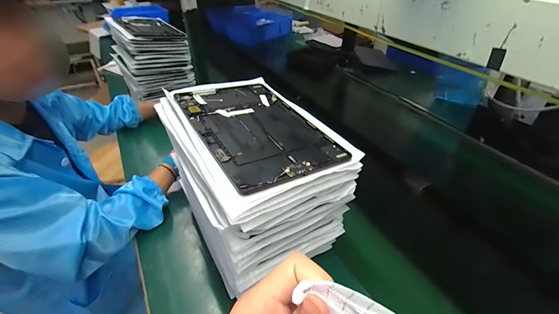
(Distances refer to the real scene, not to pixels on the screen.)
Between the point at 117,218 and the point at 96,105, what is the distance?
0.437 metres

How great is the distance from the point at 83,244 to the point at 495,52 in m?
0.625

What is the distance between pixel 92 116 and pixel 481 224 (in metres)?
1.282

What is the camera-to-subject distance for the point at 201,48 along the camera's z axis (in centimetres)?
102.7

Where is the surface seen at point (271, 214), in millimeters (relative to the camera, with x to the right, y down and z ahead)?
(-9, 67, 321)

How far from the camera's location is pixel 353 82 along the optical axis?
1.387 m

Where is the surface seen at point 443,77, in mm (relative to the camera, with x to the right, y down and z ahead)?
(616, -299, 1037)

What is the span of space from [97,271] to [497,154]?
1.177 m

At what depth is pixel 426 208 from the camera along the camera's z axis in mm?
1052

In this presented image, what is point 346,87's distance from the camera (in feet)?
4.611

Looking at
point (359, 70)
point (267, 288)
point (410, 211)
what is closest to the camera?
point (267, 288)

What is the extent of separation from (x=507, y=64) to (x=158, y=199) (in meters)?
0.601

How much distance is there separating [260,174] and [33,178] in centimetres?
40.8

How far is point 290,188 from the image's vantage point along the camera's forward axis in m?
0.318

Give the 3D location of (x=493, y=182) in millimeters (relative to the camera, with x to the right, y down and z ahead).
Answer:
(695, 84, 895)

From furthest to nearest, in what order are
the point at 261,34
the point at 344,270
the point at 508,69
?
the point at 261,34 > the point at 344,270 > the point at 508,69

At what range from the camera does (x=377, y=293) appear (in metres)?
0.578

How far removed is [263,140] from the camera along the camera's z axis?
15.25 inches

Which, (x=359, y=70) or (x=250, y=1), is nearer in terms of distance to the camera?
(x=359, y=70)

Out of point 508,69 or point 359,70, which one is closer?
point 508,69

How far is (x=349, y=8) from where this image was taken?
32.6 centimetres

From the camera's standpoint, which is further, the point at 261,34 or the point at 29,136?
the point at 261,34

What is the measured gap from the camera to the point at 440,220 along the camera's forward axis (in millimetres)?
1018
